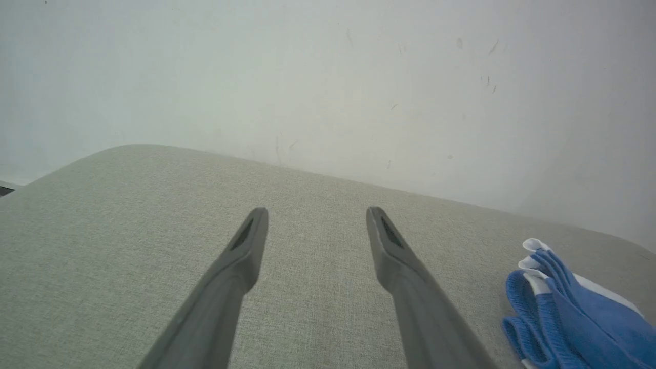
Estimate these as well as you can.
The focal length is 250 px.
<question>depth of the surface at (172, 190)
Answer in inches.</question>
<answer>The camera is 13.0 inches from the surface at (172, 190).</answer>
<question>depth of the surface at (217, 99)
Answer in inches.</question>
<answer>The camera is 22.3 inches from the surface at (217, 99).</answer>
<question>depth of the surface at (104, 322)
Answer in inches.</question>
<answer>The camera is 6.9 inches from the surface at (104, 322).</answer>
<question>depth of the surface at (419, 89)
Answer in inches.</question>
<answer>The camera is 20.0 inches from the surface at (419, 89).</answer>
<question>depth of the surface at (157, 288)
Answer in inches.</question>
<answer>The camera is 8.0 inches from the surface at (157, 288).</answer>
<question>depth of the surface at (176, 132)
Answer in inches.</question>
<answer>The camera is 24.4 inches from the surface at (176, 132).</answer>
